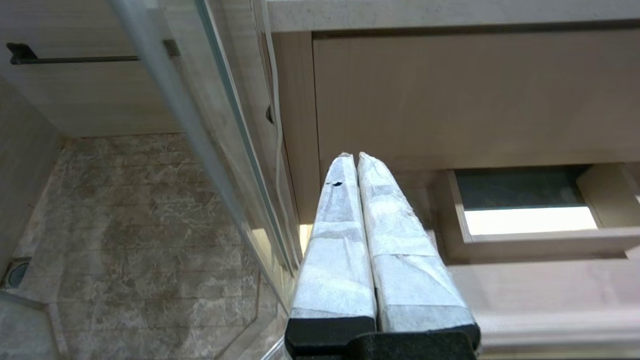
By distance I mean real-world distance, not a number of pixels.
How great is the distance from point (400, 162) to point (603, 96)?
0.333 m

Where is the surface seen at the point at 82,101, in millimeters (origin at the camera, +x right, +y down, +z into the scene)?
(-736, -245, 1112)

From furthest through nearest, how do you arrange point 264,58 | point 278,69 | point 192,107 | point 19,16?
1. point 19,16
2. point 278,69
3. point 264,58
4. point 192,107

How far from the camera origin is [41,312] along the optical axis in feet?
3.016

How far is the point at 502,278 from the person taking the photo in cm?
76.5

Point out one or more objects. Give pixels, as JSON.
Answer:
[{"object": "glass shower panel", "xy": [205, 119]}]

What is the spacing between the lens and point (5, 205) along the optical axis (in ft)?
3.378

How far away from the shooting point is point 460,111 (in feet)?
1.830

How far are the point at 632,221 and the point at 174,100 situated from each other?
91.6 cm

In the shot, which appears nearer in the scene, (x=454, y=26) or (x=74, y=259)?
(x=454, y=26)

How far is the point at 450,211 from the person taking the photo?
755 millimetres

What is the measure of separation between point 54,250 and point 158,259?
314 mm

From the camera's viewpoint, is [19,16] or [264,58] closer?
[264,58]

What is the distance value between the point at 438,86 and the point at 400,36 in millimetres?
110

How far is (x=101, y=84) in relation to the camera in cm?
105.2

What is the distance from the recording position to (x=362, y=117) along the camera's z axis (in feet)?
1.843

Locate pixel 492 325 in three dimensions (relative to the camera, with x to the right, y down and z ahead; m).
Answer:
(0.355, 0.299, 0.716)

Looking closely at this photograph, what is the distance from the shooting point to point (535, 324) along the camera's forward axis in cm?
71.9
